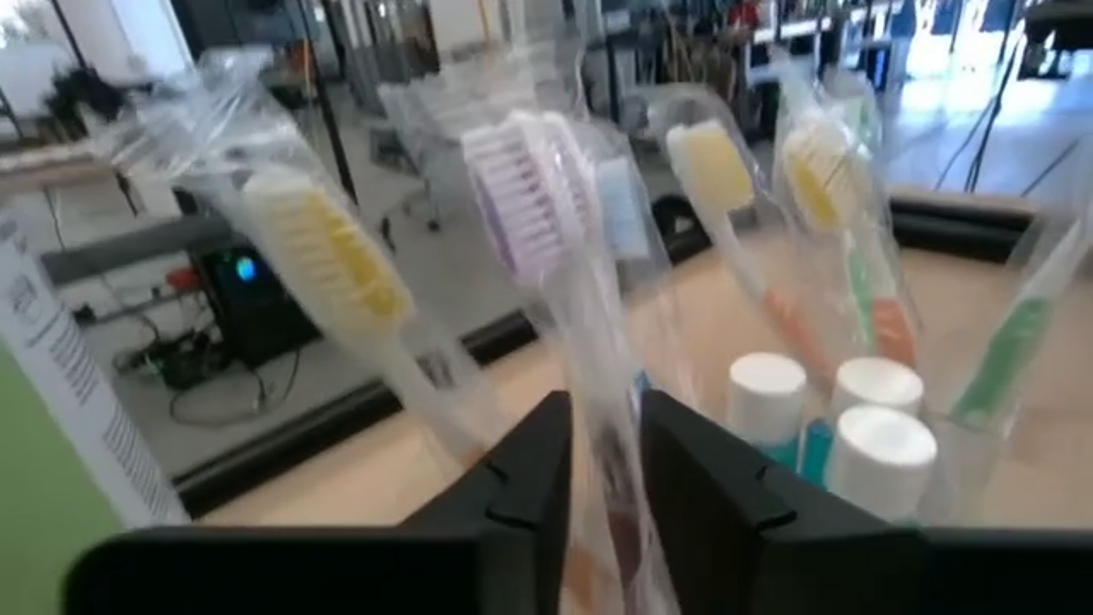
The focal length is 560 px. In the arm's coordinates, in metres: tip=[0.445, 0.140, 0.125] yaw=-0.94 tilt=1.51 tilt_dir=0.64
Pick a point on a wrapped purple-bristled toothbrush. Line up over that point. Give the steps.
Wrapped purple-bristled toothbrush: pixel (555, 241)
Spot straight below the gripper: (602, 416)
Gap right in the image ≈ -0.006 m
Gap up in the image ≈ 0.008 m
Image right, in the arm's axes = (cos(yaw), sin(yaw)) = (cos(-0.94), sin(-0.94)) = (0.590, -0.808)
Image up, in the arm's axes = (-sin(yaw), cos(yaw)) = (0.808, 0.590)
Move = gap right × image right + gap up × image up = -0.006 × (0.590, -0.808) + 0.008 × (0.808, 0.590) = (0.003, 0.010) m
Goal = tip + move = (0.445, 0.140) + (0.003, 0.010) = (0.448, 0.150) m
Length of the move = √(0.003² + 0.010²) = 0.010 m
Lined up already (within 0.02 m)? 0.010 < 0.02, so yes
